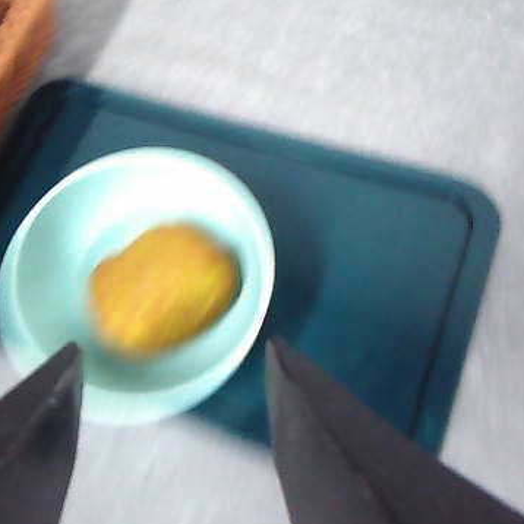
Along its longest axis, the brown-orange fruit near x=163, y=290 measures 0.073 metres.
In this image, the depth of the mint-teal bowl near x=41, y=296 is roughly 0.310 metres.
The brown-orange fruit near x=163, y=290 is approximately 0.052 metres in width.
